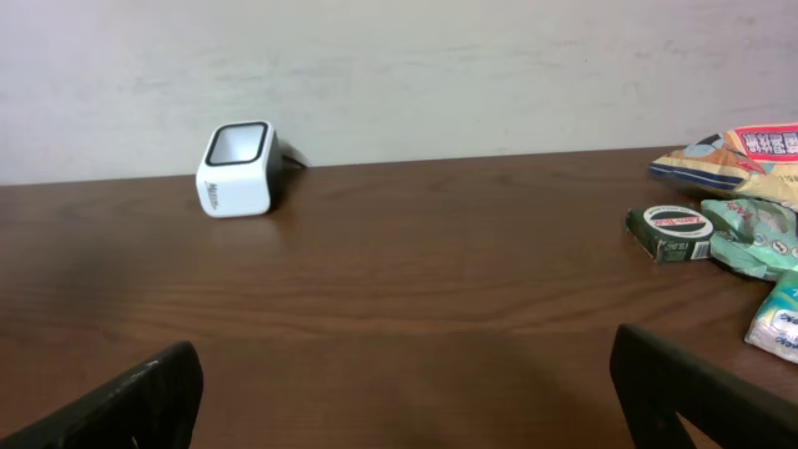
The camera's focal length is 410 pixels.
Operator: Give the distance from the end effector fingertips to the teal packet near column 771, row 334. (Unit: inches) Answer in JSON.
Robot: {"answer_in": 12.5}
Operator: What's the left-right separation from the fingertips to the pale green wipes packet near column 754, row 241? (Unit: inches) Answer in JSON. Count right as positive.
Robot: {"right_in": 11.9}
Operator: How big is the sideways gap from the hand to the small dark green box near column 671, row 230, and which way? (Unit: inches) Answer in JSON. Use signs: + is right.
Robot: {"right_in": 10.0}
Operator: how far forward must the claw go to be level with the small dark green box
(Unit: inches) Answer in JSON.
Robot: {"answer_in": 10.5}
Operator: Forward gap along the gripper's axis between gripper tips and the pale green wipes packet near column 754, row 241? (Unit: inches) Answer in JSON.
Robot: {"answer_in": 9.1}
